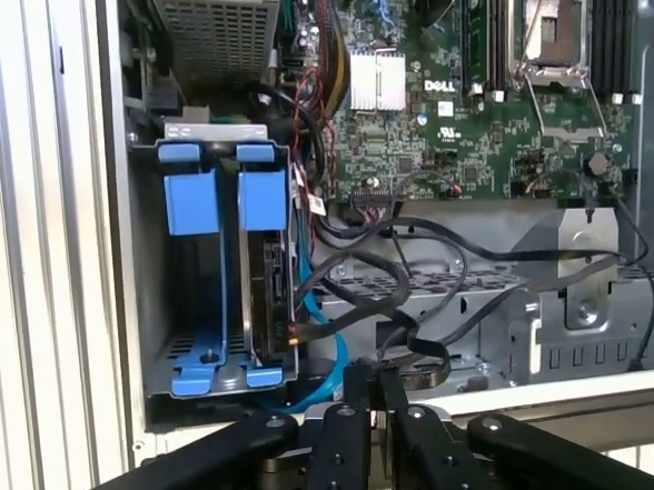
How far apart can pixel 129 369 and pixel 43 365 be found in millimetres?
193

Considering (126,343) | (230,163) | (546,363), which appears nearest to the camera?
(126,343)

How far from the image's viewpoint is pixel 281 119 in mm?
281

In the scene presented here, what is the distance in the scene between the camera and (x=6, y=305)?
319mm

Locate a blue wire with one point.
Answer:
(338, 361)

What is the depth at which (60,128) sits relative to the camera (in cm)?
32.2

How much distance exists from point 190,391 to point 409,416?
0.12 meters

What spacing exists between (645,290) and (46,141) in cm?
44.9

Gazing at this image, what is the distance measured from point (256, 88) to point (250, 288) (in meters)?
0.13

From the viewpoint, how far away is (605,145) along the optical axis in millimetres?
393

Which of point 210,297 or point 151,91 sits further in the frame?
point 210,297

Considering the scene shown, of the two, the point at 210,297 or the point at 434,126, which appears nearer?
the point at 210,297

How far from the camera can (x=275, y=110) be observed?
28.5cm

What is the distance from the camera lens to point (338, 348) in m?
0.21

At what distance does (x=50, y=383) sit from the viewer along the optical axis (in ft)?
1.07

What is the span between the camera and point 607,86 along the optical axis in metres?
0.38

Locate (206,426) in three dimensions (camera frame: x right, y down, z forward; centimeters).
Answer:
(-5.2, 7.8, 18.9)

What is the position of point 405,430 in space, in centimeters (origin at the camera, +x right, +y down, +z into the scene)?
(1.8, 4.4, 10.2)
